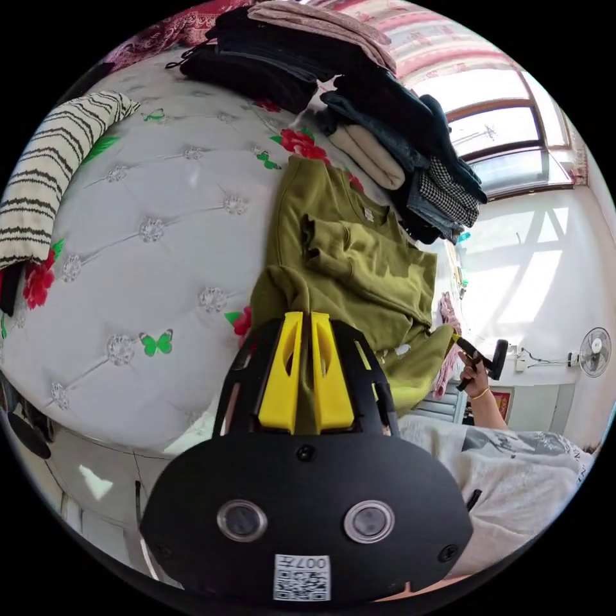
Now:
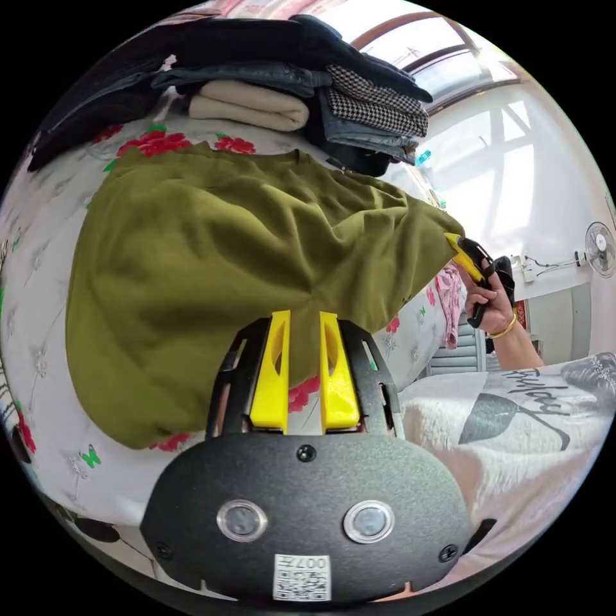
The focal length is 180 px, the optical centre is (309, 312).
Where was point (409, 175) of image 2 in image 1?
[446, 250]
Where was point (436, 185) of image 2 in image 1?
[464, 264]
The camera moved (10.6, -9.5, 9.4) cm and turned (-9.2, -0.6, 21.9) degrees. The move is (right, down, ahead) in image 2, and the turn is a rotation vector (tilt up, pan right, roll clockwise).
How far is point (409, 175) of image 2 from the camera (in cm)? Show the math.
Match in image 1: (446, 250)
Lens distortion: too large to triangulate
Depth by eye ≈ 84.4 cm
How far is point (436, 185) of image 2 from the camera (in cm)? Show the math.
Match in image 1: (464, 264)
Lens distortion: too large to triangulate
Depth by eye ≈ 113.1 cm
